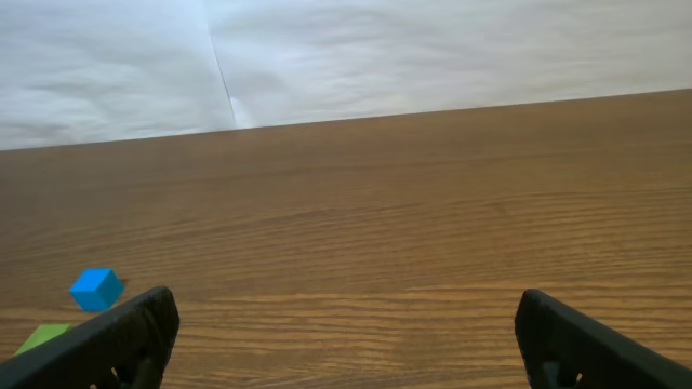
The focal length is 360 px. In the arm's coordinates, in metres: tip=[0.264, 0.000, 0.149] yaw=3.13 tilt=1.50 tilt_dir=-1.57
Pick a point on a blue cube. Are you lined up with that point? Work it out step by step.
Blue cube: pixel (96, 289)
Spot straight below the gripper: below the picture
Offset right in the picture ~ -0.239 m
Offset up in the picture ~ 0.147 m
Picture right, in the arm's axes = (cos(yaw), sin(yaw)) = (cos(3.13), sin(3.13)) = (-1.000, 0.012)
Picture up, in the arm's axes = (-sin(yaw), cos(yaw)) = (-0.012, -1.000)
Move = offset right * picture right + offset up * picture up = -0.239 * (-1.000, 0.012) + 0.147 * (-0.012, -1.000) = (0.237, -0.150) m
New position = tip + move = (0.264, 0.000) + (0.237, -0.150) = (0.501, -0.150) m
Length of the move = sqrt(0.237**2 + (-0.150)**2) = 0.280 m
Lined up (within 0.02 m)? 0.280 >= 0.02, so no
